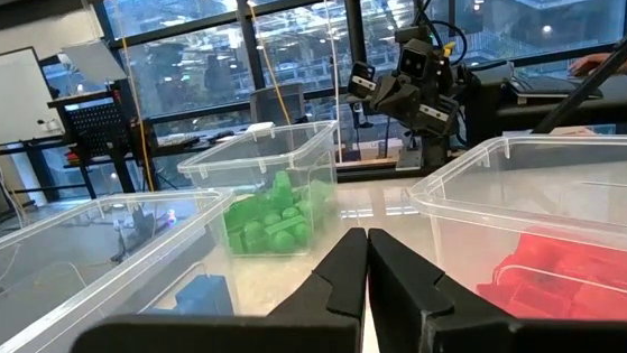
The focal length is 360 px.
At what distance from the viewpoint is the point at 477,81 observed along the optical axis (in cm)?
91.1

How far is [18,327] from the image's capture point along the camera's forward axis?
0.325 metres

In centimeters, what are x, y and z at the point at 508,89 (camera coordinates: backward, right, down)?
(-96.8, 52.9, -23.7)

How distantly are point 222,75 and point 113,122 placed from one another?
62.83 inches

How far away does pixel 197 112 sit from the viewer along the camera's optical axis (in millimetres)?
3819

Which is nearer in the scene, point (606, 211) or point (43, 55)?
point (606, 211)

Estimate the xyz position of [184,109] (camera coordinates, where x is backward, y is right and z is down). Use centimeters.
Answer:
(-386.0, -135.2, -70.6)

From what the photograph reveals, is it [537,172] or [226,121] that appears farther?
[226,121]

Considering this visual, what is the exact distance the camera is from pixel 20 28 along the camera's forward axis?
12.970 feet

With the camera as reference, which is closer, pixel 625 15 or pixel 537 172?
pixel 537 172

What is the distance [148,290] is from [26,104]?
450.7 centimetres

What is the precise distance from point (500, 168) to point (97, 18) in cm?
448.3

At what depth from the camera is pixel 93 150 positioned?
7.885 feet

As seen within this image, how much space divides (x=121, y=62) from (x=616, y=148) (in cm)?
437.7

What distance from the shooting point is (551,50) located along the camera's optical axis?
3.234 metres

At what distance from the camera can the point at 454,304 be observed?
6.1cm

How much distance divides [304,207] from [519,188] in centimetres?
27.1

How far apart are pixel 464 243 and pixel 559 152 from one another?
16.3 centimetres

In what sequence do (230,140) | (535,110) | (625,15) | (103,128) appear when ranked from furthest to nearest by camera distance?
(625,15) → (103,128) → (535,110) → (230,140)

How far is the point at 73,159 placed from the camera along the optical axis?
253.8 centimetres

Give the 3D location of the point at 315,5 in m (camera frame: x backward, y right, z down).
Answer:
(-3.364, 0.024, -1.580)

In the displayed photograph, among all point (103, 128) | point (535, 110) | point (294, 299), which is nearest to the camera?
point (294, 299)

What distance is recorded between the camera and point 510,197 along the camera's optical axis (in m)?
0.369
